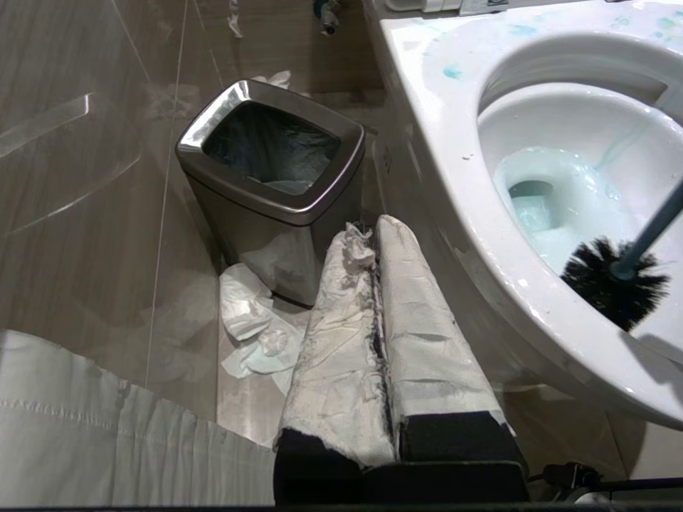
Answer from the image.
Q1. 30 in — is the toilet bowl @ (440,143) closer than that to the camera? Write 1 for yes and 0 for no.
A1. 1

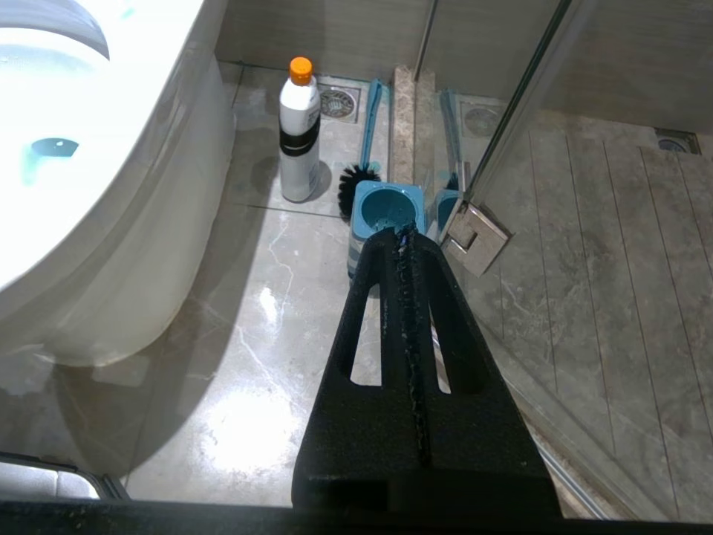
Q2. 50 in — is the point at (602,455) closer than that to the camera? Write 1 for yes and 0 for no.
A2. 1

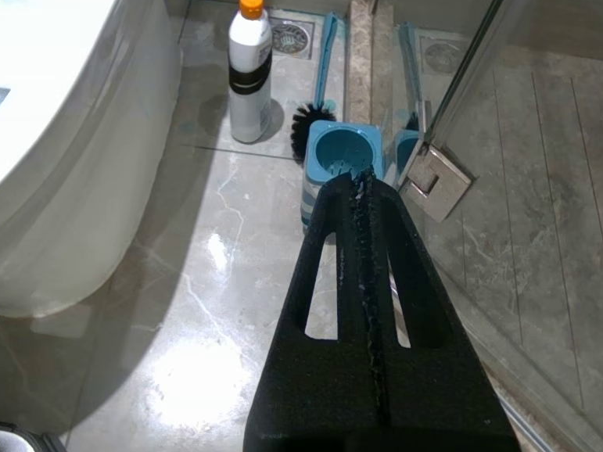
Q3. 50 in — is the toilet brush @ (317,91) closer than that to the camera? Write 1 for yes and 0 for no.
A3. 1

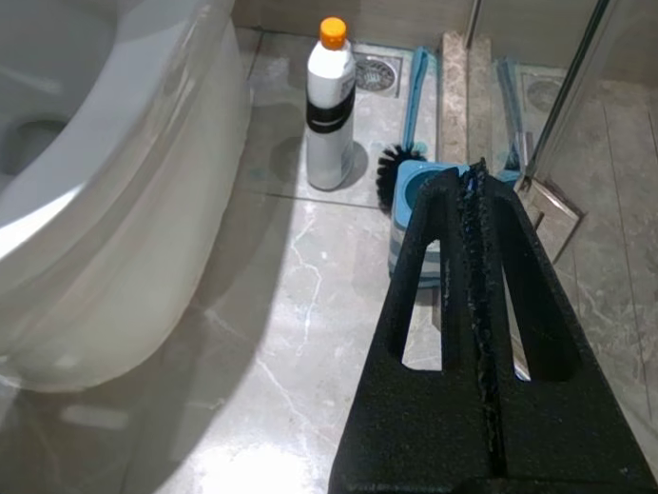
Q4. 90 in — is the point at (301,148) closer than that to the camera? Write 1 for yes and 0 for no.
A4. 1

